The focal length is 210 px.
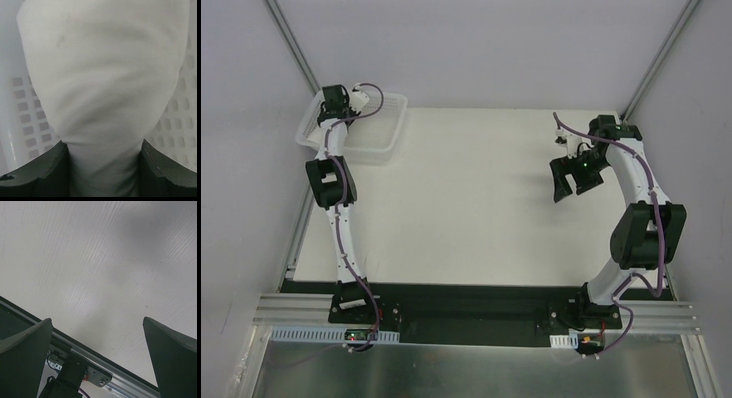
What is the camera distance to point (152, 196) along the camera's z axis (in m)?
0.083

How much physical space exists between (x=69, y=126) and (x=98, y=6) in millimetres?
57

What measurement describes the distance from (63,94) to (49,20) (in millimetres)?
36

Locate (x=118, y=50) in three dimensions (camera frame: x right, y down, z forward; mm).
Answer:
(9, -21, 97)

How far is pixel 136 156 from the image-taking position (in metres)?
0.109

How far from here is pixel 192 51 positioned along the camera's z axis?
15.6 centimetres

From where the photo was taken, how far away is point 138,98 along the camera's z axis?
102 millimetres

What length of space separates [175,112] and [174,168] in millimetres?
96

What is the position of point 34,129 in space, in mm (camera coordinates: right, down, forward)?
(-56, 28, 184)

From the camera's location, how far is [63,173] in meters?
0.100

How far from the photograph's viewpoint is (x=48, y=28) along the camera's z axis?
0.102 m

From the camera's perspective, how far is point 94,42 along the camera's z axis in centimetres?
9.7

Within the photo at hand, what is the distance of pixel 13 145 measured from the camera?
0.568ft

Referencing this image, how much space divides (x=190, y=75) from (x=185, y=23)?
64 mm

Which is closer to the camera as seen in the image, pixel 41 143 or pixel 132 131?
pixel 132 131

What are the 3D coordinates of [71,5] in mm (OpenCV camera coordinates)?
(-12, -42, 98)

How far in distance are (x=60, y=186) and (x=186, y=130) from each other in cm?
11.5

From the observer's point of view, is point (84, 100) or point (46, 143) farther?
point (46, 143)

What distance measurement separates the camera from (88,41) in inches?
3.81

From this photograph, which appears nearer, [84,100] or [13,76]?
[84,100]

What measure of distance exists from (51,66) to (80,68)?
1.5 cm
